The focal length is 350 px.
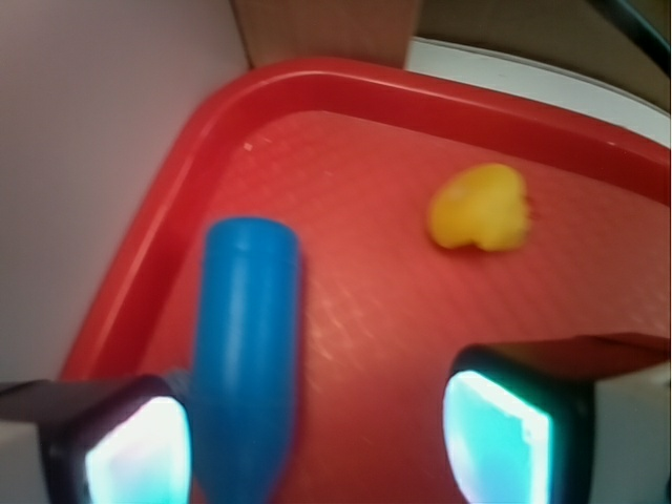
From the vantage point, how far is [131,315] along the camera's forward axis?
13.0 centimetres

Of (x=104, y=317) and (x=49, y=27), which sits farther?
(x=104, y=317)

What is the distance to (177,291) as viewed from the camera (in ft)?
0.464

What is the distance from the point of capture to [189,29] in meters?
0.132

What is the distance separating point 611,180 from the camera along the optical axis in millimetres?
138

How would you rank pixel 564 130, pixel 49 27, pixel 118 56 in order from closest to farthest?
pixel 49 27, pixel 118 56, pixel 564 130

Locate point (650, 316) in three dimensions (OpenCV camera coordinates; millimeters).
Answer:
(130, 23, 123)

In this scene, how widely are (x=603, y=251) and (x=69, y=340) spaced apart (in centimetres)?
21.3

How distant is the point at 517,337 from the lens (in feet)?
0.408

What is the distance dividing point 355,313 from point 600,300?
0.095m

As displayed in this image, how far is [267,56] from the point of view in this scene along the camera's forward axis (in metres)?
0.165

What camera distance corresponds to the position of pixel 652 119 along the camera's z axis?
0.519ft

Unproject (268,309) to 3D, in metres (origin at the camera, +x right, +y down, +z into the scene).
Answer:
(-0.016, 0.016, 0.107)

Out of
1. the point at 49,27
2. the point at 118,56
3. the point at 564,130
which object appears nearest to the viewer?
the point at 49,27

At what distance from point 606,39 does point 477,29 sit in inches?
2.46

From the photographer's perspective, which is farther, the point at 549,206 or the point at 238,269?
the point at 549,206

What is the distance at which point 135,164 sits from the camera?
0.132m

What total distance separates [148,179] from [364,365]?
114mm

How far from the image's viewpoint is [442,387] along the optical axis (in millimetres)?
122

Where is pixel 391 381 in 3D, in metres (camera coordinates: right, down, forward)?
(0.026, 0.045, 0.124)

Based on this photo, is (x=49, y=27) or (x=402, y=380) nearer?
(x=49, y=27)

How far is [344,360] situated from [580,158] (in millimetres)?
128

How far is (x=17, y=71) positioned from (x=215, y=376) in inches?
4.00
